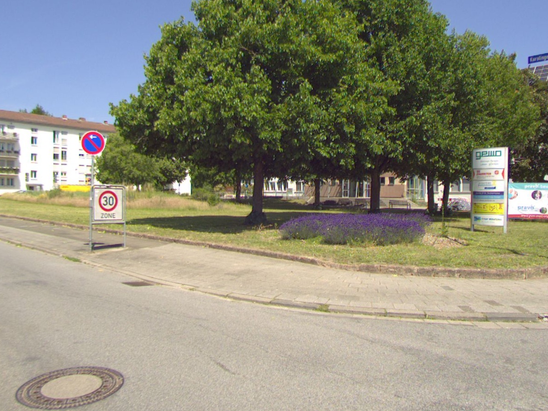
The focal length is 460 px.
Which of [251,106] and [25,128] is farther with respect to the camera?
[25,128]

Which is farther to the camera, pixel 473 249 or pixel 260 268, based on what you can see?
pixel 473 249

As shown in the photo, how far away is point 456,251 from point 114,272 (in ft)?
24.1

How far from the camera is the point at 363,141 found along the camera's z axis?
15480 mm

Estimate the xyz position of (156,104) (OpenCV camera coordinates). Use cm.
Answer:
(-457, -377, 1759)

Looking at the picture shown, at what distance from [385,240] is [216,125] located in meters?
5.75

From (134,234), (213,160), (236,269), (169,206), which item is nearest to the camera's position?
(236,269)

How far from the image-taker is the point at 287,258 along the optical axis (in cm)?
995

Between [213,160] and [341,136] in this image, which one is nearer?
[341,136]

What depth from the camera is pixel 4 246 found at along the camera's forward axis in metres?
13.4

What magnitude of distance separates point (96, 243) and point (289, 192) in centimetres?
5098

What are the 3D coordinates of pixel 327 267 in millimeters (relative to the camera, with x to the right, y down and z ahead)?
(1072, 1192, 9160)

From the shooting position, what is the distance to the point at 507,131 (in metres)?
24.6

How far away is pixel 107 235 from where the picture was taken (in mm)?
15337

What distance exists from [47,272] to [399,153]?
1353 centimetres

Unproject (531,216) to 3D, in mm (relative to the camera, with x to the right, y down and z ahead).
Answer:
(12969, 508, 23161)

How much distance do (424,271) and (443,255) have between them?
135 cm

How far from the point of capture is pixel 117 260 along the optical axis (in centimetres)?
1046

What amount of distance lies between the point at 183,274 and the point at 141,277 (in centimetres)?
82

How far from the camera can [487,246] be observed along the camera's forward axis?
11.4 metres

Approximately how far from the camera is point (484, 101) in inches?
848

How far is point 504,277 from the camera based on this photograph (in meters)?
8.39

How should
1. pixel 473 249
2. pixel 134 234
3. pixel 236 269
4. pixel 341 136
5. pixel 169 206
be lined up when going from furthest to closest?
pixel 169 206, pixel 341 136, pixel 134 234, pixel 473 249, pixel 236 269
